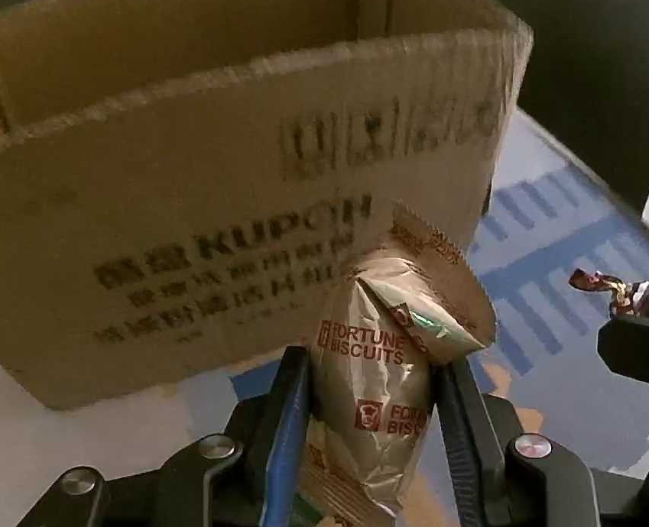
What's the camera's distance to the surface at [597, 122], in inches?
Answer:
22.9 in
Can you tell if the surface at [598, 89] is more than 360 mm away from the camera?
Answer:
yes
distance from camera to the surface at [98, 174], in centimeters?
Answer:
12.1 cm
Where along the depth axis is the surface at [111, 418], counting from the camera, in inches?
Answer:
8.3 in
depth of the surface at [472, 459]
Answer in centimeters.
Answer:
8.1 cm
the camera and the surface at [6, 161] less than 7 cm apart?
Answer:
no
